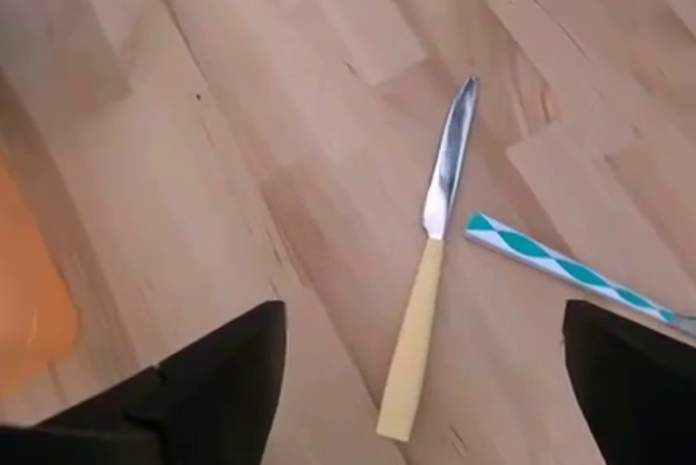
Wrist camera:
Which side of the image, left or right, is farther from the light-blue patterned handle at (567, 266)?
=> Left.
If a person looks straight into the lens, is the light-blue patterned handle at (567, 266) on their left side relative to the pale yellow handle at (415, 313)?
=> Yes.
